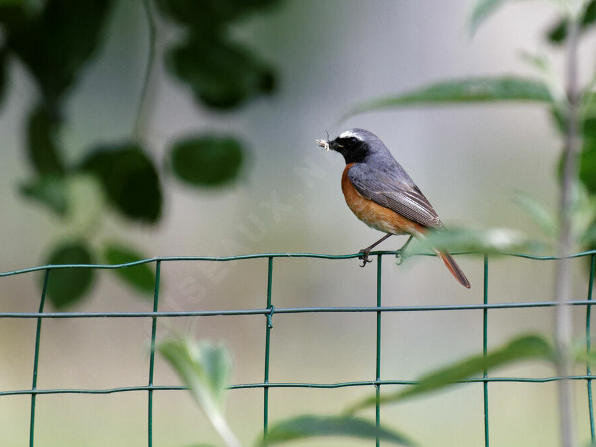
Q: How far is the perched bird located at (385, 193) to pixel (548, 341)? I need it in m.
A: 0.448m.
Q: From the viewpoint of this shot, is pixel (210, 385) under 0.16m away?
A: No.
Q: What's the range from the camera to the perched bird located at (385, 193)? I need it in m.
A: 0.788m.
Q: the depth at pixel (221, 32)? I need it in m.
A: 0.610m.
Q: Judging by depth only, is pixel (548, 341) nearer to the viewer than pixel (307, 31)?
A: Yes.
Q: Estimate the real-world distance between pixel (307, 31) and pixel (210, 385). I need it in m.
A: 0.499m.
